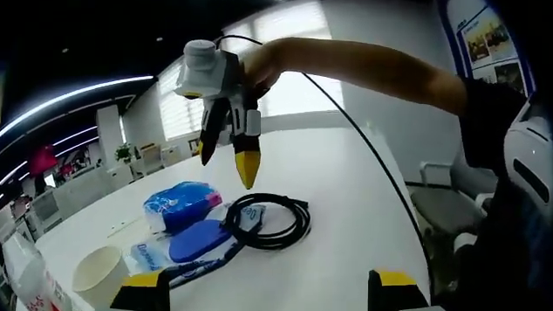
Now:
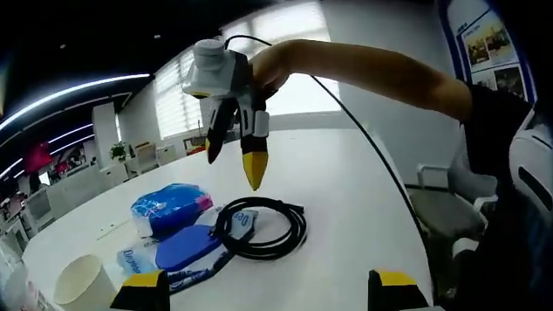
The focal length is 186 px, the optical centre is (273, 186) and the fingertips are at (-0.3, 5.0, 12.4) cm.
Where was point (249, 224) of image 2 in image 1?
[257, 218]
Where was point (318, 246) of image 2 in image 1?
[322, 238]
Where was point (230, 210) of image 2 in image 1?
[239, 206]
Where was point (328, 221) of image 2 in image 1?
[331, 218]
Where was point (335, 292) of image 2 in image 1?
[337, 288]
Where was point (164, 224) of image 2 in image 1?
[176, 220]
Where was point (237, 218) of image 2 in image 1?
[246, 213]
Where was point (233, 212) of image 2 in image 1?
[241, 207]
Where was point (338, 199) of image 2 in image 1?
[343, 198]
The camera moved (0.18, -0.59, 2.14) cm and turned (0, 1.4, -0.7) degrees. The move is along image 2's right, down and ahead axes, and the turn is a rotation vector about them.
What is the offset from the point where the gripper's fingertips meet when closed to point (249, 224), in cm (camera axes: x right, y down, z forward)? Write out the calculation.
In image 1: (257, 218)
Lens distortion: small
Corrected for the turn = (257, 218) rotated by (0, -1.4, 0.7) degrees = (252, 218)
Shift in y = 218 - 224 = -6 px, too small to triangulate
Depth: about 26.2 cm
Right of the camera = (x - centre x) * depth / focal length = (249 - 273) * 26.2 / 186 = -3.4 cm
Down from the camera = (y - centre y) * depth / focal length = (224 - 186) * 26.2 / 186 = 5.4 cm
Offset = (right, down, depth) - fingertips = (-3.4, 5.4, 26.2) - (-0.3, 5.0, 12.4) = (-3.1, 0.4, 13.8) cm
If I closed now, would that point be between the fingertips? no
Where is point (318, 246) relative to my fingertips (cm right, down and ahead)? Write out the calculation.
In image 1: (322, 238)
Lens distortion: small
Corrected for the turn = (322, 238) rotated by (0, -1.4, 0.7) degrees = (317, 238)
Shift in y = 238 - 246 = -8 px, too small to triangulate
Depth: about 22.3 cm
Right of the camera: about 5.8 cm
Down from the camera: about 7.6 cm
Offset = (right, down, depth) - fingertips = (5.8, 7.6, 22.3) - (-0.3, 5.0, 12.4) = (6.1, 2.6, 9.9) cm
If I closed now, would that point be between the fingertips? no
